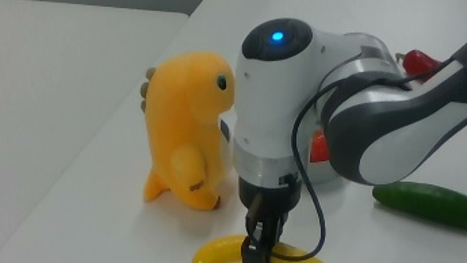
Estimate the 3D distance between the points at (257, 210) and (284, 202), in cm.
3.3
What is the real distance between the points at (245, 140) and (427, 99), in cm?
20.1
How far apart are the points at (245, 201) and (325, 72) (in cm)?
19.3
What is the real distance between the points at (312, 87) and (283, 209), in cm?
17.4
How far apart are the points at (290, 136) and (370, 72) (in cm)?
10.7
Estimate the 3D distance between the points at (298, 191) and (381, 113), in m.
0.20
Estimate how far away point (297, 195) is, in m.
0.97
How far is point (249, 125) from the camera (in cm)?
87.2
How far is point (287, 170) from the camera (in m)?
0.91
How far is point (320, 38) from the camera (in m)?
0.83
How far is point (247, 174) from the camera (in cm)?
92.5
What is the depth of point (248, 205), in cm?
97.1
